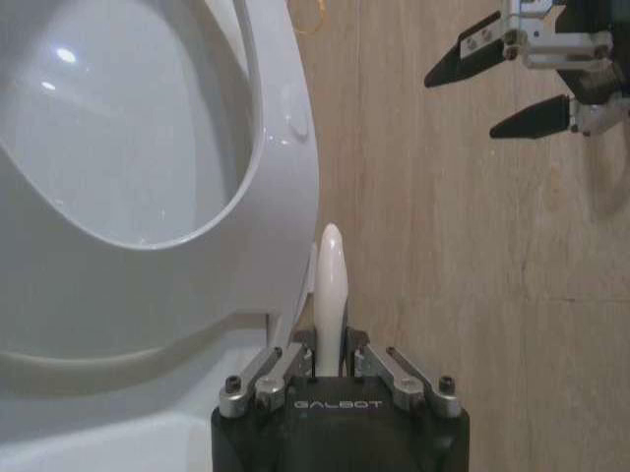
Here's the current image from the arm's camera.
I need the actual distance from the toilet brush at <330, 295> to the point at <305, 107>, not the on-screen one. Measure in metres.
0.218 metres

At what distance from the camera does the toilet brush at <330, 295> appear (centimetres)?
18.1 centimetres

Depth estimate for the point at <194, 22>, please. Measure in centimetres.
36.1 centimetres

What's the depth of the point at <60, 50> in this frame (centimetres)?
27.1 centimetres

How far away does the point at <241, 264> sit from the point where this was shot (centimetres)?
28.9 centimetres

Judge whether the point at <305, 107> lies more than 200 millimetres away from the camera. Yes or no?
Yes

